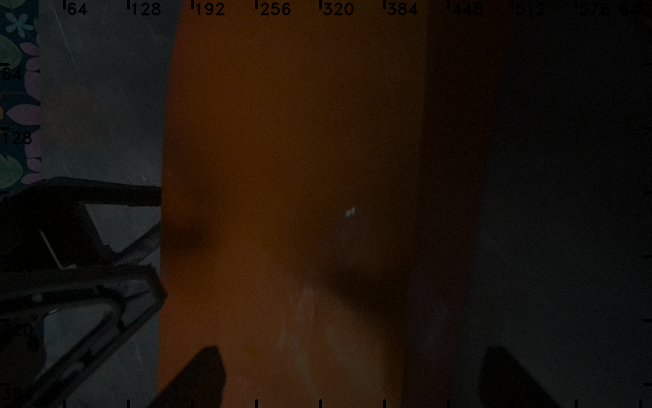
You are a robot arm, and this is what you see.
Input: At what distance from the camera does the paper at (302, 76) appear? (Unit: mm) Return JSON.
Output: {"result_mm": 112}
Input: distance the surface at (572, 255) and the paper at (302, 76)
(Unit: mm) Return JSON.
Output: {"result_mm": 123}
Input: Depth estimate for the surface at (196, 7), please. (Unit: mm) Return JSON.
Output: {"result_mm": 141}
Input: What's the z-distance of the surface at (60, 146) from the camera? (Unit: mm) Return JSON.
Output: {"result_mm": 478}
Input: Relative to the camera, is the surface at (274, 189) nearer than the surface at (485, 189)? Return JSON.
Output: {"result": true}
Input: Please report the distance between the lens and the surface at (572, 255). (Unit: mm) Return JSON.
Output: {"result_mm": 137}
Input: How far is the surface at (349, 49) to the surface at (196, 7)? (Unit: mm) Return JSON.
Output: {"result_mm": 80}
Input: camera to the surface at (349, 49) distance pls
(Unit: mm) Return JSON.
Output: {"result_mm": 101}
